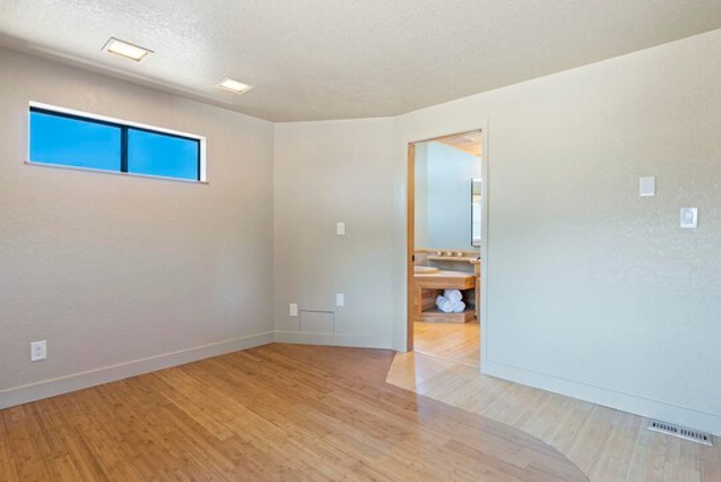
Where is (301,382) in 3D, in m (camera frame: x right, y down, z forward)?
(-0.44, 1.09, 2.91)

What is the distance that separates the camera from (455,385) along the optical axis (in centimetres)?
281

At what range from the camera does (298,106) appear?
342 centimetres

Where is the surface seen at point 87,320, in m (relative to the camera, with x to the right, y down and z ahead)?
(-1.98, 0.58, 2.85)

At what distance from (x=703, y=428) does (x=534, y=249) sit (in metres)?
1.38

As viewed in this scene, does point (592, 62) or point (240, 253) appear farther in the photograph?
point (240, 253)

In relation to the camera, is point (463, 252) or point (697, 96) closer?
point (697, 96)

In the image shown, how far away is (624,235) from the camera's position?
2.29 m

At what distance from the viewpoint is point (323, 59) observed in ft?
8.15

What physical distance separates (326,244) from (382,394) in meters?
1.70

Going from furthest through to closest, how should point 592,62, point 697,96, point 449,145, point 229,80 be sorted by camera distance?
point 449,145 > point 229,80 > point 592,62 > point 697,96

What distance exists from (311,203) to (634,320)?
2.95m

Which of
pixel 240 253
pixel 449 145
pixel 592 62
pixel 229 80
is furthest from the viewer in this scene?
pixel 449 145

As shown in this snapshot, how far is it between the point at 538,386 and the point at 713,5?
2482 mm

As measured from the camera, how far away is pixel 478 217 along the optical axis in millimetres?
5676

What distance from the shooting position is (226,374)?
10.2ft

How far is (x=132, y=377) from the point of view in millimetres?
3042

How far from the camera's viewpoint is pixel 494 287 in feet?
9.64

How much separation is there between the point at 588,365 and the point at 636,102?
1.74 metres

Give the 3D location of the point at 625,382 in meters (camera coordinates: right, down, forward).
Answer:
(1.70, 0.90, 2.29)

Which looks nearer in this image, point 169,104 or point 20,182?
point 20,182

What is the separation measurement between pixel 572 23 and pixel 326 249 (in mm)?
2765

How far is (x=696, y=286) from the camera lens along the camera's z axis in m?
2.04
